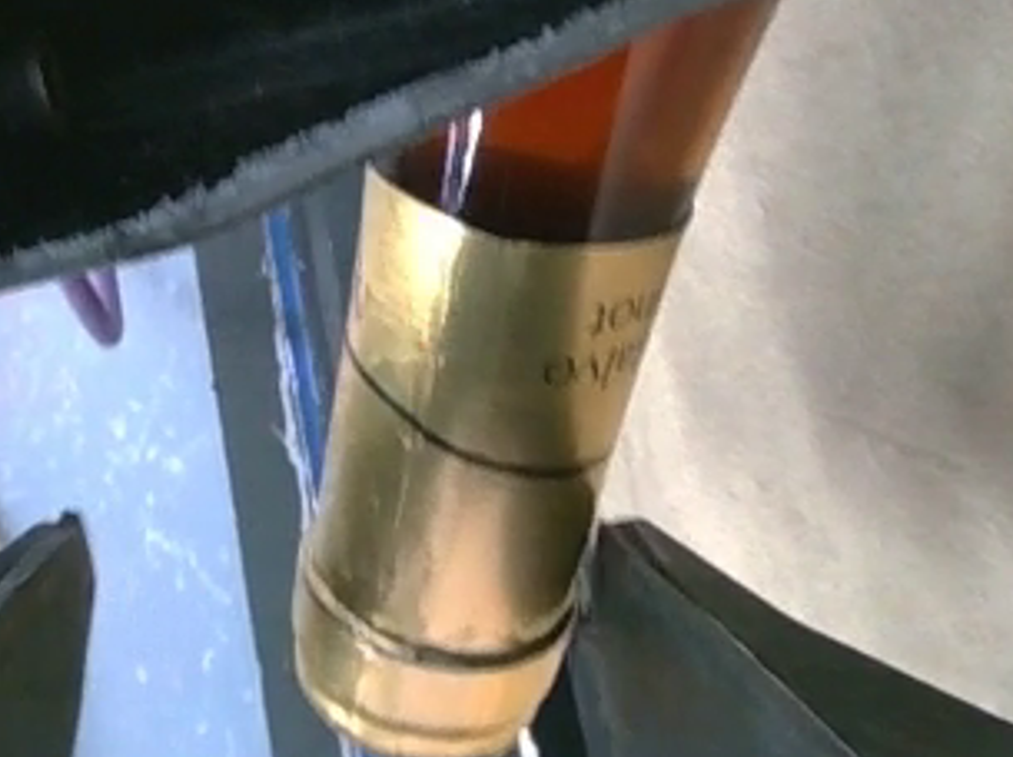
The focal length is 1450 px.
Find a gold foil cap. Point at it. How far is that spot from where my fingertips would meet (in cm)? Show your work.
Where the fingertips would meet: at (341, 543), depth ≈ 14.6 cm
Gold foil cap: at (469, 473), depth ≈ 12.5 cm
Ahead = object depth − fingertip depth = 12.5 − 14.6 = -2.1 cm
Right of the fingertips ≈ 1.1 cm
Down from the fingertips ≈ -1.1 cm
Distance = √(ahead² + right² + down²) = √((-2.1)² + 1.1² + (-1.1)²) = 2.6 cm
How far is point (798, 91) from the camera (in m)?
0.176
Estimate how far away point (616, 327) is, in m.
0.122
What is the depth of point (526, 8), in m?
0.093
